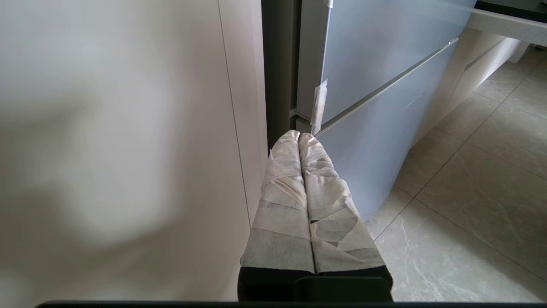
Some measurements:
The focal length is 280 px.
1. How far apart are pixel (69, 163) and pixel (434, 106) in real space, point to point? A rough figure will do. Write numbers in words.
One thousand three hundred ninety-seven millimetres
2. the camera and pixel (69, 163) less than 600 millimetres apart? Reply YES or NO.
YES
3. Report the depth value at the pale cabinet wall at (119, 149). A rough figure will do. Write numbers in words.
Three hundred forty-one millimetres
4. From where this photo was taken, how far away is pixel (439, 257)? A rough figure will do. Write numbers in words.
One thousand one hundred twenty-nine millimetres
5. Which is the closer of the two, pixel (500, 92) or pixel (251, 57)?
Pixel (251, 57)
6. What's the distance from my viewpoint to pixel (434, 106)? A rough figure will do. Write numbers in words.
One thousand two hundred seventy-seven millimetres
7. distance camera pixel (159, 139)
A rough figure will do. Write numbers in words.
Three hundred seventy-one millimetres
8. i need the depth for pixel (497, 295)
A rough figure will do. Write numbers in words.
One thousand sixteen millimetres
